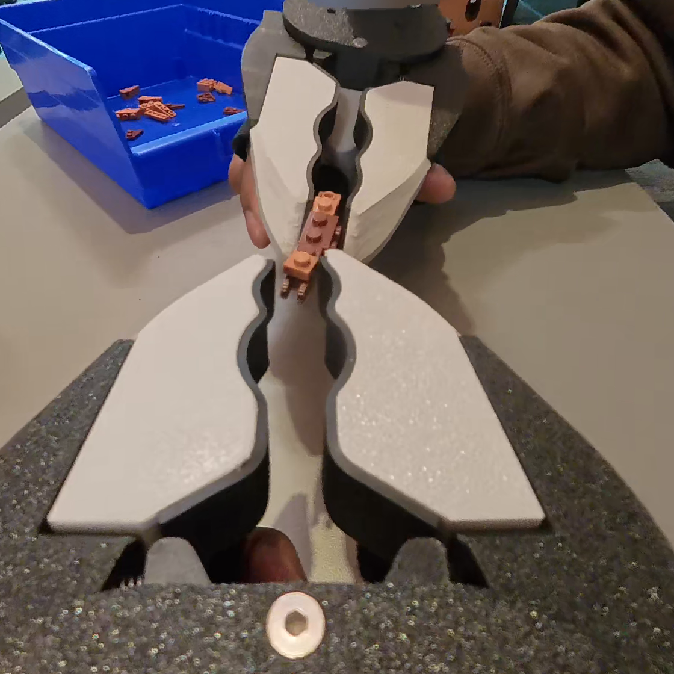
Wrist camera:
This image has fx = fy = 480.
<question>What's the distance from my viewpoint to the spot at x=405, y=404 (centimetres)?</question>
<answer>Around 8.3 cm.</answer>
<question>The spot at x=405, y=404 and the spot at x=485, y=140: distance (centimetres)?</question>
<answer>Around 29.1 cm.</answer>
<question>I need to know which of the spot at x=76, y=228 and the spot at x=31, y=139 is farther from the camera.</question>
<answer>The spot at x=31, y=139.</answer>
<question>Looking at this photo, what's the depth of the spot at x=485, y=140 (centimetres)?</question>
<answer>Around 32.0 cm.</answer>
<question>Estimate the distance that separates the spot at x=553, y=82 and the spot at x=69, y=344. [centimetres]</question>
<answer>Around 33.3 cm.</answer>
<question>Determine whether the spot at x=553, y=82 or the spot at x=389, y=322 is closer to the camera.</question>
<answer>The spot at x=389, y=322.</answer>
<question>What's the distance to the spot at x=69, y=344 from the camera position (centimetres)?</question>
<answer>Around 24.5 cm.</answer>
